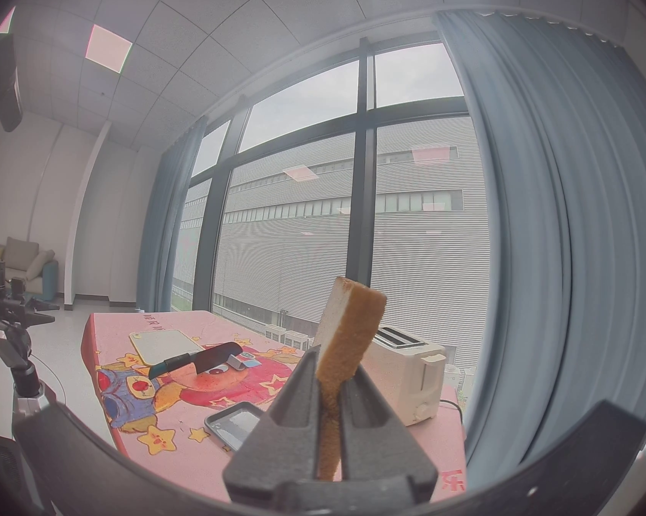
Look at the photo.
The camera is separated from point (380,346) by 1.2 feet.
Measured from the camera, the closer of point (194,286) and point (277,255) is point (277,255).
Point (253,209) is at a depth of 4.9 feet.
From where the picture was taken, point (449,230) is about 2.5 feet away.
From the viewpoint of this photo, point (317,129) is 4.0 feet away.
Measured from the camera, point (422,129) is 2.8 feet away.
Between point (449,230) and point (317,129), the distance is 3.5 feet.
